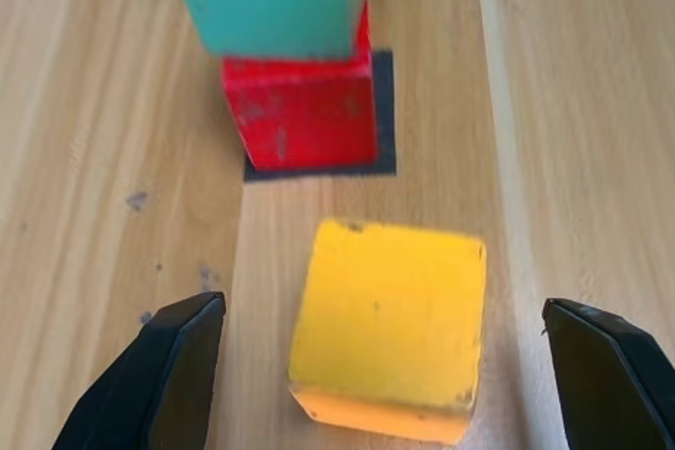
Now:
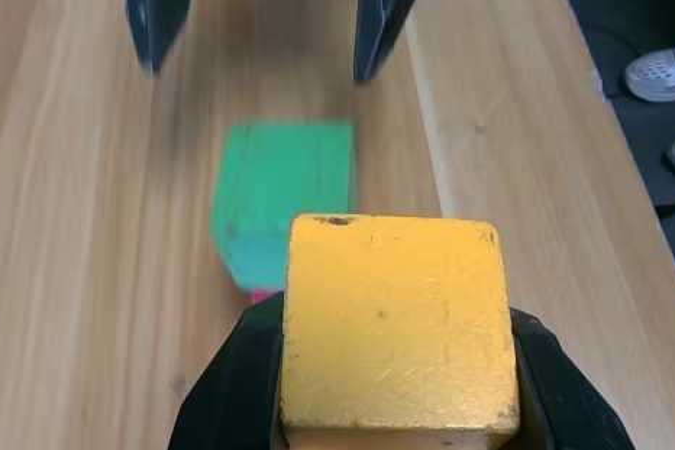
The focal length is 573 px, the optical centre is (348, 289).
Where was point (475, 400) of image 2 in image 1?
moved
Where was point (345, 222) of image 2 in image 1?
moved
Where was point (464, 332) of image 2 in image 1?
moved
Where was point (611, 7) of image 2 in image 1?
out of view
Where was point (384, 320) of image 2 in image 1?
moved
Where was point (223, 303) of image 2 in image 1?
[189, 120]
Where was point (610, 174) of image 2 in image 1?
out of view
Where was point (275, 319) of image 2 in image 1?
on the gripper
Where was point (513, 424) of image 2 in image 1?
on the gripper
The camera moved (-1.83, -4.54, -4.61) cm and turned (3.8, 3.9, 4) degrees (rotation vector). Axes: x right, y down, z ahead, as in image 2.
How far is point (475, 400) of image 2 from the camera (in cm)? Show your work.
Same point in image 1: it moved, so can't triangulate
Estimated depth ≈ 8.8 cm
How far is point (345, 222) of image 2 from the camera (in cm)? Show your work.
Same point in image 1: it moved, so can't triangulate
Estimated depth ≈ 10.0 cm
